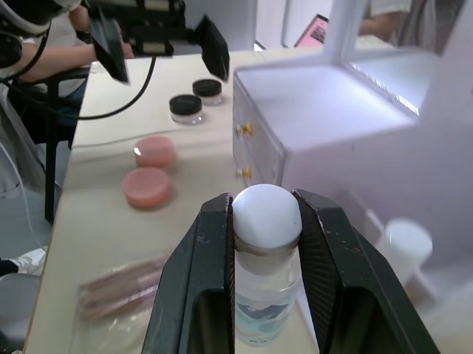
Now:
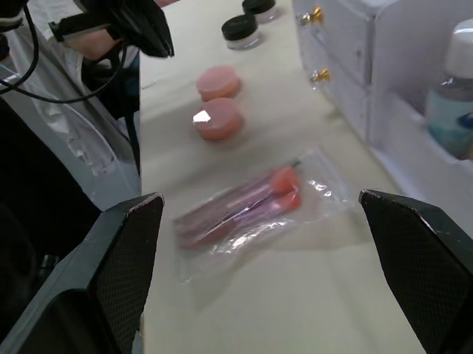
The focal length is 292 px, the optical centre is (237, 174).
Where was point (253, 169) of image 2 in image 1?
[170, 244]
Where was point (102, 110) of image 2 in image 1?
[22, 132]
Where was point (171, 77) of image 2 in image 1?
[111, 132]
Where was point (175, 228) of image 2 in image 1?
[79, 295]
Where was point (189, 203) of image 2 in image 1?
[100, 270]
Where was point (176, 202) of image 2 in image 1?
[86, 266]
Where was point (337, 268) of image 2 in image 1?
out of view
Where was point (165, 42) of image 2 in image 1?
moved
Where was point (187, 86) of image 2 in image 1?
[124, 145]
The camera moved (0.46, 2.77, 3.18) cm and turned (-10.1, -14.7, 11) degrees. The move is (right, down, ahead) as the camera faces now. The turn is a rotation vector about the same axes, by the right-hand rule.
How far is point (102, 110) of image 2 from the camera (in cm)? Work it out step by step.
Same point in image 1: (22, 132)
Lens distortion: too large to triangulate
Estimated depth ≈ 108.2 cm
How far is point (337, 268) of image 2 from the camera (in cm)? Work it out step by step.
Same point in image 1: out of view, so can't triangulate
Estimated depth ≈ 20.1 cm
